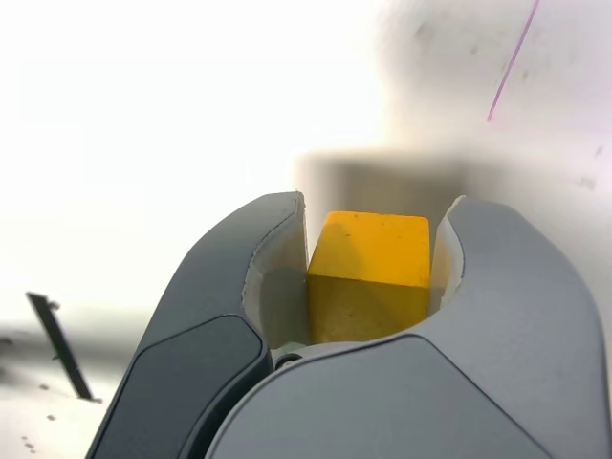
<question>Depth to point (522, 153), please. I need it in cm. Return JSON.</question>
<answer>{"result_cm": 16.4}</answer>
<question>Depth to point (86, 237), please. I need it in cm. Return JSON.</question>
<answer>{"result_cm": 25.4}</answer>
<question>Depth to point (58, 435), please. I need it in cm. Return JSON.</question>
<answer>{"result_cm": 45.1}</answer>
